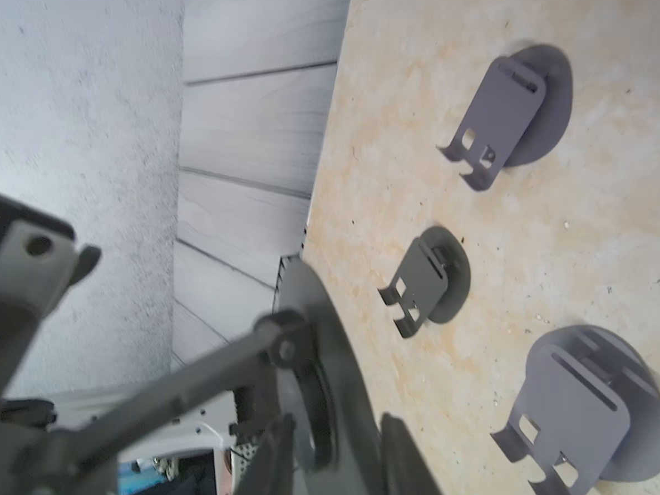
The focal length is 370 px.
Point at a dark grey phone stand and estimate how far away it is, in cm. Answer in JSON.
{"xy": [591, 402], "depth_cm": 21.3}
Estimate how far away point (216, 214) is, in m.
0.661
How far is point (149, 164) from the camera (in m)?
0.588
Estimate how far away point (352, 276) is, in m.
0.510
